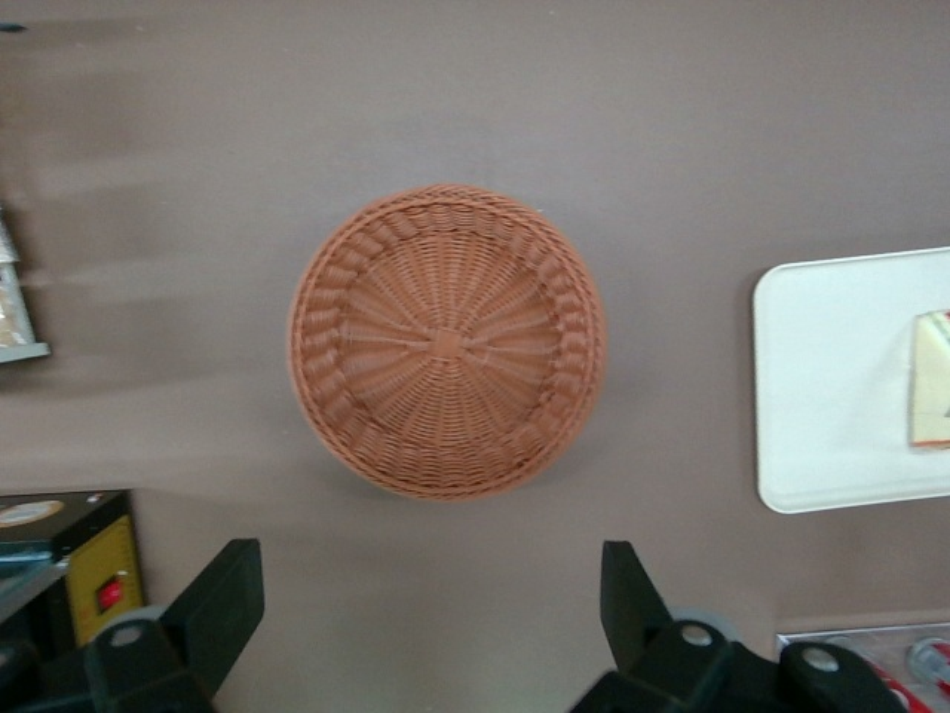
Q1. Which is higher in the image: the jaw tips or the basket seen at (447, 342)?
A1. In the image, the basket seen at (447, 342) appears higher than the jaw tips.

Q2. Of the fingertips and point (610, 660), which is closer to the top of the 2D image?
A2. The fingertips are closer to the top edge than point (610, 660).

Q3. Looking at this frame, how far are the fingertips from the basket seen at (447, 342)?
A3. Distance is 415 mm.

